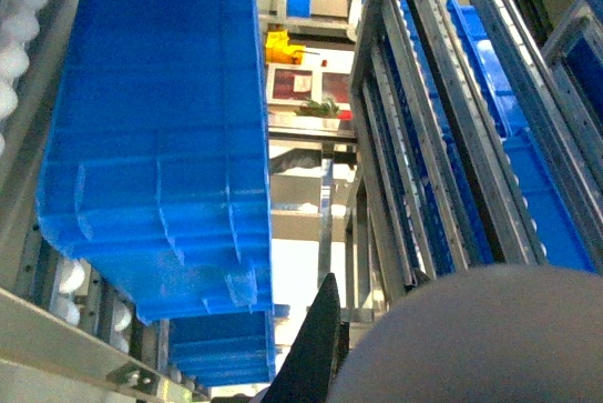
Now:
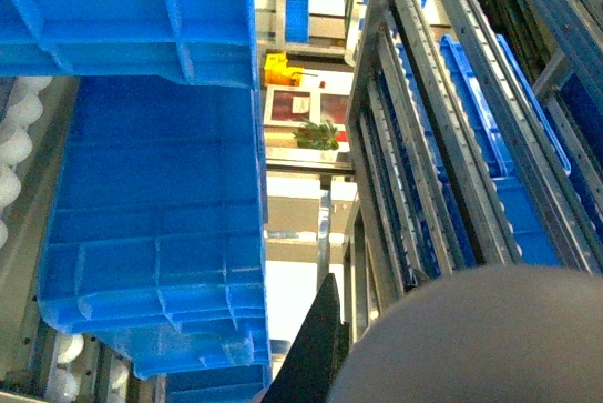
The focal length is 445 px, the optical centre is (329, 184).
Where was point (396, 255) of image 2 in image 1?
[399, 220]
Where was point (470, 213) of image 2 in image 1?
[476, 168]
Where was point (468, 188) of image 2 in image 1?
[473, 142]
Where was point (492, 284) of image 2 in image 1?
on the gripper
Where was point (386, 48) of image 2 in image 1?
[390, 10]
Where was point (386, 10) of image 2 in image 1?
out of view
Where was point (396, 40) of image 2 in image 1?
[400, 1]
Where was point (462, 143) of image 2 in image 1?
[468, 97]
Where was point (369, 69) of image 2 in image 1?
[373, 33]
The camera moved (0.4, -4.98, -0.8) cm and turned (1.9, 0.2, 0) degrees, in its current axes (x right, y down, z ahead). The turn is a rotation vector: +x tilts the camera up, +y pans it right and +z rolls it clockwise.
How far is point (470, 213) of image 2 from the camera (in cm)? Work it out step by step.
Same point in image 1: (476, 168)
Lens distortion: small
With the camera's turn undone = (476, 168) rotated by (-1.9, -0.2, 0) degrees = (474, 183)
Shift in y = 183 - 213 = -30 px
Pixels from centre = 183 - 184 = -1 px
Depth = (focal length × move down - pixels from centre × move ahead) / shift = (445 × (-4.98) - (-1) × (-0.8)) / (-30) = (-2216.1 - 0.8) / (-30) = -2216.9 / (-30) = 73.9 cm
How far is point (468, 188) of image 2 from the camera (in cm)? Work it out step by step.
Same point in image 1: (473, 142)
Lens distortion: small
With the camera's turn undone = (473, 142) rotated by (-1.9, -0.2, 0) degrees = (471, 157)
Shift in y = 157 - 188 = -31 px
Pixels from centre = 157 - 184 = -27 px
Depth = (focal length × move down - pixels from centre × move ahead) / shift = (445 × (-4.98) - (-27) × (-0.8)) / (-31) = (-2216.1 - 21.6) / (-31) = -2237.7 / (-31) = 72.2 cm
